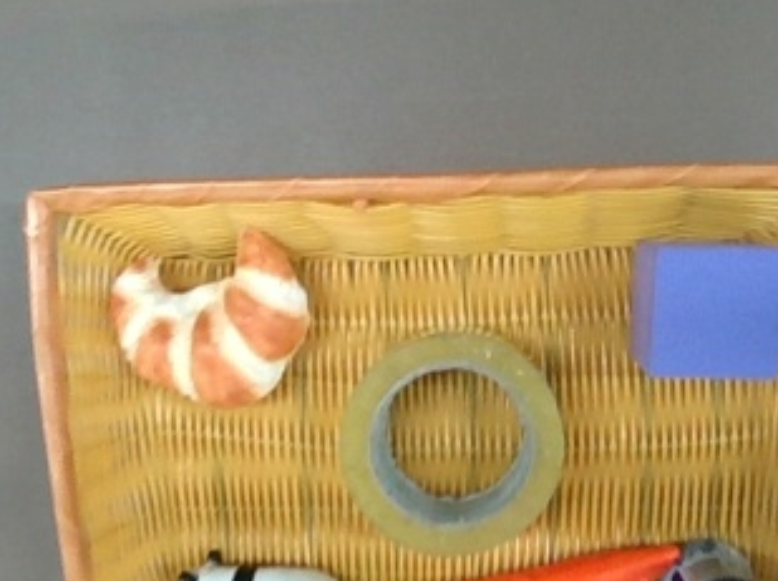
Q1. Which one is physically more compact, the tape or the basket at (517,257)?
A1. The tape

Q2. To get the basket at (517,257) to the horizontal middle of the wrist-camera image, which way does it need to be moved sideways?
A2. Left

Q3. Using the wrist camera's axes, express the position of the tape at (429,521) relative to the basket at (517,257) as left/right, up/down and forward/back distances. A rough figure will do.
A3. Left: 2 inches, down: 5 inches, back: 1 inch

